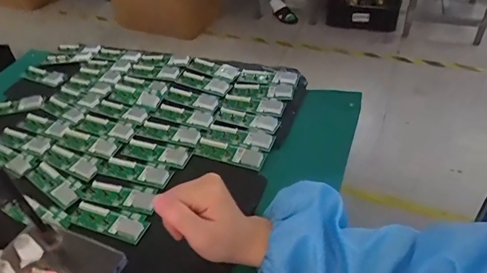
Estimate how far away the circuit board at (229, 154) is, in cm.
52.7
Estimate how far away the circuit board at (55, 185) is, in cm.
51.3
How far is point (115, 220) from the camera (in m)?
0.454
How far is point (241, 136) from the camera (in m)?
0.548
